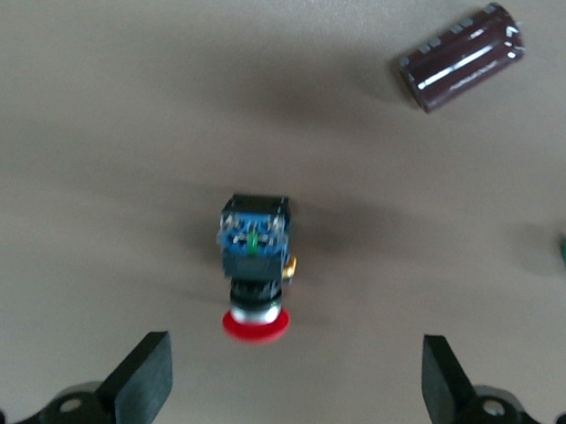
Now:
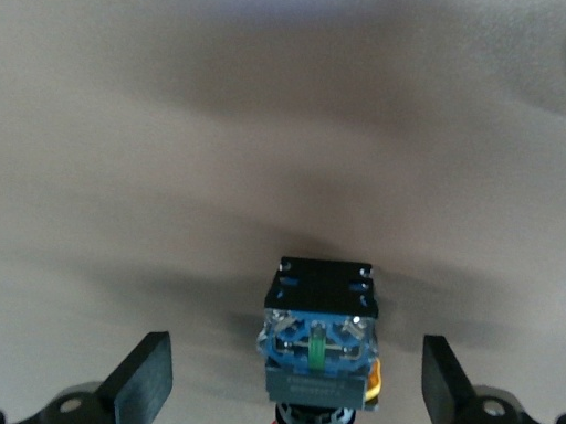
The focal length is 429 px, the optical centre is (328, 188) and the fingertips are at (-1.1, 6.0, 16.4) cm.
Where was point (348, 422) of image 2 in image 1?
[275, 295]
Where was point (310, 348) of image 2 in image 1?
[248, 241]
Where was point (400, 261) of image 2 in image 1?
[306, 194]
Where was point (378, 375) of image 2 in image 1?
[293, 265]
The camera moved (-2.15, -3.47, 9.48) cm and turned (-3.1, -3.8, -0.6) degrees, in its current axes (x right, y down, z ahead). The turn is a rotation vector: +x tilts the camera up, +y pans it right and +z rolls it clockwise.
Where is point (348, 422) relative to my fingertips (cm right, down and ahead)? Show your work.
Match in image 1: (275, 295)
Lens distortion: small
Corrected for the turn = (275, 295) rotated by (3.1, 3.8, 0.6) degrees = (303, 270)
Shift in y = 270 - 422 = -152 px
Pixels from centre = 270 - 188 = 82 px
Depth = (focal length * move down - pixels from centre * move ahead) / shift = (429 * (-3.47) - 82 * 9.48) / (-152) = (-1488.63 - 777.36) / (-152) = -2265.99 / (-152) = 14.9 cm
Right of the camera = (x - centre x) * depth / focal length = (348 - 328) * 14.9 / 429 = 0.7 cm
Down from the camera = (y - centre y) * depth / focal length = (422 - 188) * 14.9 / 429 = 8.1 cm
From the fingertips = (right, down, depth) - fingertips = (0.7, 8.1, 14.9) - (-1.1, 6.0, 16.4) = (1.8, 2.1, -1.5) cm
Between the fingers? no
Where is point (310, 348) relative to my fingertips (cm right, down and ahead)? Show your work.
Match in image 1: (248, 241)
Lens distortion: small
Corrected for the turn = (248, 241) rotated by (3.1, 3.8, 0.6) degrees = (277, 216)
Shift in y = 216 - 348 = -132 px
Pixels from centre = 216 - 188 = 28 px
Depth = (focal length * move down - pixels from centre * move ahead) / shift = (429 * (-3.47) - 28 * 9.48) / (-132) = (-1488.63 - 265.44) / (-132) = -1754.07 / (-132) = 13.3 cm
Right of the camera = (x - centre x) * depth / focal length = (310 - 328) * 13.3 / 429 = -0.6 cm
Down from the camera = (y - centre y) * depth / focal length = (348 - 188) * 13.3 / 429 = 5.0 cm
From the fingertips = (right, down, depth) - fingertips = (-0.6, 5.0, 13.3) - (-1.1, 6.0, 16.4) = (0.5, -1.0, -3.1) cm
Between the fingers? maybe
